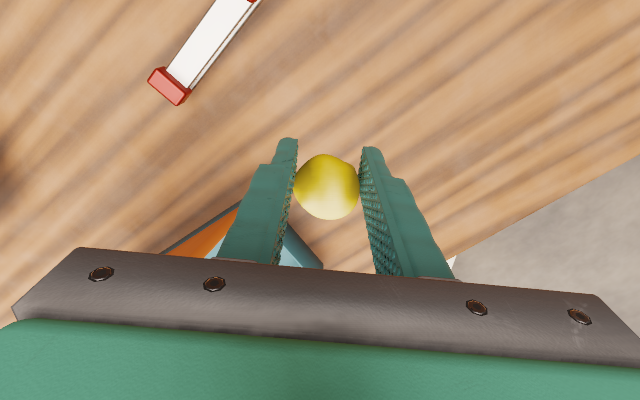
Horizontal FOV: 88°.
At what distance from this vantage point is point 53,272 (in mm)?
70

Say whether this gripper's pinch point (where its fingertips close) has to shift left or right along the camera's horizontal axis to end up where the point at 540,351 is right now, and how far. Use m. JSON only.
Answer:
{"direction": "right", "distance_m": 0.038}

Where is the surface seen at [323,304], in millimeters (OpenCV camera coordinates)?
(1, 22, 70)

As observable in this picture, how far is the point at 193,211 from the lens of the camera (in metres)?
0.406

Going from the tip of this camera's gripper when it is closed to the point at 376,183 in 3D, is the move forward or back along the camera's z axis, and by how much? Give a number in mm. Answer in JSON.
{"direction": "back", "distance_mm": 52}

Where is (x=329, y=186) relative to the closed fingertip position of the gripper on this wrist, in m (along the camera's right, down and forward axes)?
(0.000, 0.018, -0.030)

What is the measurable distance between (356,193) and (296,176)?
0.124 ft

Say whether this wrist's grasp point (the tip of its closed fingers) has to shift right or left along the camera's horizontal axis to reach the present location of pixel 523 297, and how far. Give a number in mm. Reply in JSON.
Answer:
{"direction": "right", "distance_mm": 43}

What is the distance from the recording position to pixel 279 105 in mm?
344

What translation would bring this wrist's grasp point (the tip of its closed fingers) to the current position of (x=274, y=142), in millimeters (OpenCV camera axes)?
(-55, -38, 156)

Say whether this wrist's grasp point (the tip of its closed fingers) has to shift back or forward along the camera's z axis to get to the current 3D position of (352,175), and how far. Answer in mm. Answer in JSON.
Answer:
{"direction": "back", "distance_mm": 22}

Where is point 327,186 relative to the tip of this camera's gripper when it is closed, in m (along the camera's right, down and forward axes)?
(-0.001, 0.018, -0.029)

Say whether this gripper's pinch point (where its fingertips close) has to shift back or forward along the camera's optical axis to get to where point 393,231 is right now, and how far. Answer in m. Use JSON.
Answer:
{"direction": "back", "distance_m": 0.087}

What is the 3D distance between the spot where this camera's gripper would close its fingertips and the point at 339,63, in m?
0.161

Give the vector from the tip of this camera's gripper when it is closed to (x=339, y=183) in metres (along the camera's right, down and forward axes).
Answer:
(0.005, 0.016, -0.030)

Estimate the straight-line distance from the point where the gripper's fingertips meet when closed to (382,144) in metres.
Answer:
0.172

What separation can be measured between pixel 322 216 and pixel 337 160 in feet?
0.111

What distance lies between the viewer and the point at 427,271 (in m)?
0.100

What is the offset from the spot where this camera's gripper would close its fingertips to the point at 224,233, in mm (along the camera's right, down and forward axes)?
(-88, 54, 81)

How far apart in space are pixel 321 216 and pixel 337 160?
34 millimetres
